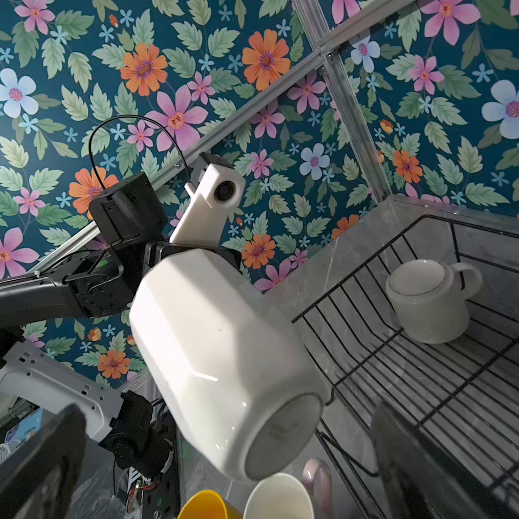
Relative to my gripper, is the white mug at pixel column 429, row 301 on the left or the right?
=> right
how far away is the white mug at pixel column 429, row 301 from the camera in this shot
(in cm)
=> 37.5
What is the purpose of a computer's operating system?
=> An operating system manages a computer's hardware and provides services for its programs.
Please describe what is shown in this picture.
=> A robotic arm is positioned beside a large white cup, with a black wire rack holding a white mug to the right, further cups below, and a dark blue surface patterned with flowers behind.
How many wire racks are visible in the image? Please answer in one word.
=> One
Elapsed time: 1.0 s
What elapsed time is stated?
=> 1.0 s
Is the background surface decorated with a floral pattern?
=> Yes, the background surface is decorated with a floral pattern.
